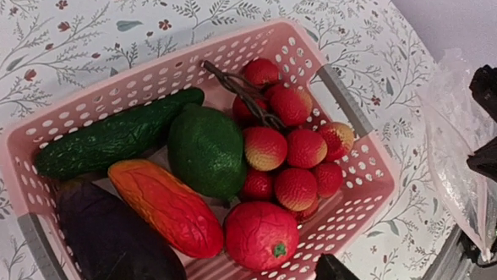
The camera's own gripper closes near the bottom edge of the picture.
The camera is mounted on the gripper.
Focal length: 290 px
[request] State whether the avocado located at column 204, row 146 appears left or right of the gripper.
[reply] left
[request] State whether the eggplant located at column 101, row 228 appears left or right of the gripper.
[reply] left
[request] State whether the green cucumber located at column 118, row 138 appears left or right of the gripper.
[reply] left
